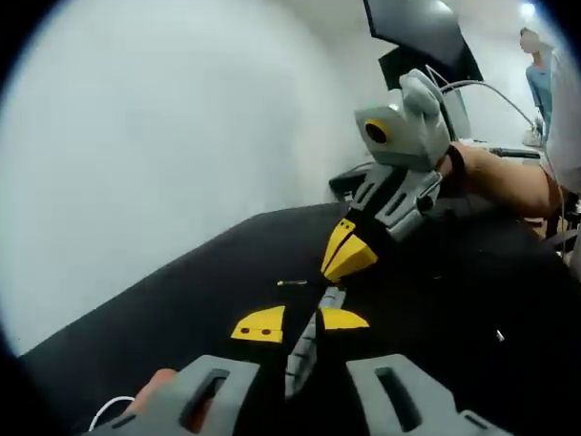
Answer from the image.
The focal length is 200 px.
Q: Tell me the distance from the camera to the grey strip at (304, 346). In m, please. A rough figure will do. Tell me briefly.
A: The depth is 0.12 m.
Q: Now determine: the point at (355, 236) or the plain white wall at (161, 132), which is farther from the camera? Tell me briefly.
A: The plain white wall at (161, 132).
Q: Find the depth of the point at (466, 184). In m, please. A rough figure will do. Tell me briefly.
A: Roughly 0.16 m.
